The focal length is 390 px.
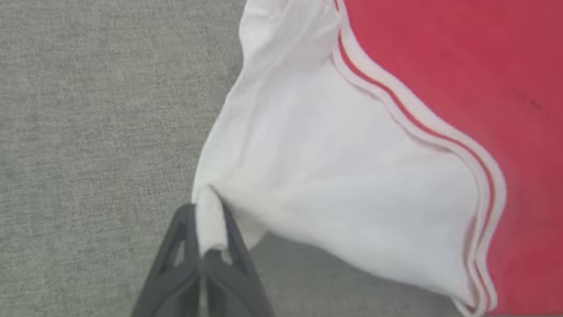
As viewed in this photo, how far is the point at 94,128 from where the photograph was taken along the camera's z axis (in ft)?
0.46

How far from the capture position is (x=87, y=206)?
12.7 cm

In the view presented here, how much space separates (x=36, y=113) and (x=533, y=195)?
201 mm

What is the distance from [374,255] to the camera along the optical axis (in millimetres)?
136

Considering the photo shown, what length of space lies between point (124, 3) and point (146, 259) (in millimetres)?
119

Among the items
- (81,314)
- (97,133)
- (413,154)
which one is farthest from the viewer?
(413,154)

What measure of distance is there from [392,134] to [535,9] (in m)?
0.14

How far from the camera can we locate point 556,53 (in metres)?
0.22

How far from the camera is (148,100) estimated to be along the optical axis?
5.96 inches

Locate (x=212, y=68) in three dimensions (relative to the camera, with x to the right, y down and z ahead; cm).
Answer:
(-3.0, -3.8, 16.6)

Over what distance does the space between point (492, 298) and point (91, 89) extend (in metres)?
0.17

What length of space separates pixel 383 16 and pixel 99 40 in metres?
0.14

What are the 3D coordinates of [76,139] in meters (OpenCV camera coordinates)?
(-0.077, -0.007, 0.136)

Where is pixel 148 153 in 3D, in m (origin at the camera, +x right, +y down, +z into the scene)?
(-0.051, -0.002, 0.142)

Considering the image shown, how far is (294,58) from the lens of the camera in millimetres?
165

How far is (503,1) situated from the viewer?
9.16 inches

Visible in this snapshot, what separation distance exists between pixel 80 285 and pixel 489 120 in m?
0.18

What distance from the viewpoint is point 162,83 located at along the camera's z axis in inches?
6.16

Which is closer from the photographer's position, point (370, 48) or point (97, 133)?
point (97, 133)

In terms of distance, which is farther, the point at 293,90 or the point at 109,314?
the point at 293,90

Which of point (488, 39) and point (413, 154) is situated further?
point (488, 39)

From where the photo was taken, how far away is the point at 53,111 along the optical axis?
138mm

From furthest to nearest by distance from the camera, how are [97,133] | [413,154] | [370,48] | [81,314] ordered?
[370,48] > [413,154] > [97,133] > [81,314]
